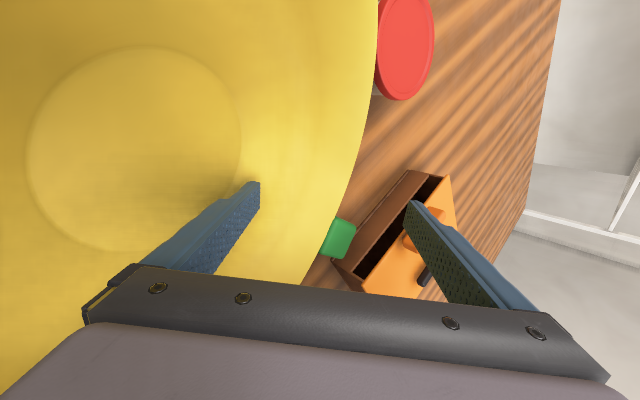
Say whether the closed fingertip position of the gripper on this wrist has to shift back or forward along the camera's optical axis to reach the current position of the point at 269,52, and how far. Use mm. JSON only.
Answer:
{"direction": "back", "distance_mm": 51}

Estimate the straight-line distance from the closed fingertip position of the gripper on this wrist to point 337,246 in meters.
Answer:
0.061

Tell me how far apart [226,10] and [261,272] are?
0.607ft

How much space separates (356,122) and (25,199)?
0.192 metres

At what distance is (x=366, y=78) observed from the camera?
179 mm

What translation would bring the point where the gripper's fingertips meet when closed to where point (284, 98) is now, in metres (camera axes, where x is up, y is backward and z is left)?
(0.081, 0.020, 0.038)

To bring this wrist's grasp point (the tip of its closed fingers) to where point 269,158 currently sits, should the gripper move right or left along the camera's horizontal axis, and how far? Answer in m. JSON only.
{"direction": "left", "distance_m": 0.054}

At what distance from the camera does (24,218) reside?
0.094 meters

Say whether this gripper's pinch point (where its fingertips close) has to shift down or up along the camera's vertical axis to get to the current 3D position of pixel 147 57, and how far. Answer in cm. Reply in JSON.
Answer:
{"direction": "up", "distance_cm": 6.8}

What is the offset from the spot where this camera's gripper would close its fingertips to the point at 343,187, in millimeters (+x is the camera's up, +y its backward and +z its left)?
(15, -27, -12)

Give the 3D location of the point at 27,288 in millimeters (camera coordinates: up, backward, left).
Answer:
(-35, -98, 117)

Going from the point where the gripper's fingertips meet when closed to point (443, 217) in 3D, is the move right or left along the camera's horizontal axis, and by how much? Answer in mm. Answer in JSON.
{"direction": "right", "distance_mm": 128}

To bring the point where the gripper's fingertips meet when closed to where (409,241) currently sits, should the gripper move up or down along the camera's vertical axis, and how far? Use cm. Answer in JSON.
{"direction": "down", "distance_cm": 4.2}

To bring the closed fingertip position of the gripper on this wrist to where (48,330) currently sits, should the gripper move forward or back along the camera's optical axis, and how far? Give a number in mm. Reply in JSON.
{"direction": "back", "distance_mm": 101}

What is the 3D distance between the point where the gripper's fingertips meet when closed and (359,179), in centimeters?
10.8

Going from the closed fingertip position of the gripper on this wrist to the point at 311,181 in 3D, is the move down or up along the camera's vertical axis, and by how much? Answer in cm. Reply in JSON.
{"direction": "up", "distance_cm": 2.1}

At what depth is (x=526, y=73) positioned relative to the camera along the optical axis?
588 millimetres

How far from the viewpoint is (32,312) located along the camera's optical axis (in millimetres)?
101

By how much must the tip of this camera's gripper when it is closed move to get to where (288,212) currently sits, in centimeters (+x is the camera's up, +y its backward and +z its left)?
(-0.8, -2.9, 4.1)

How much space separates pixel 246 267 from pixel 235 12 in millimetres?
179
